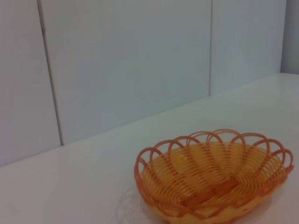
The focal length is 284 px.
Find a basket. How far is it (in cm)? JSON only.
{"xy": [212, 179], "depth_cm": 32.8}
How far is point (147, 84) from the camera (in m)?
0.55
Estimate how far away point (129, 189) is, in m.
0.34
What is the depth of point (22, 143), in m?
0.42
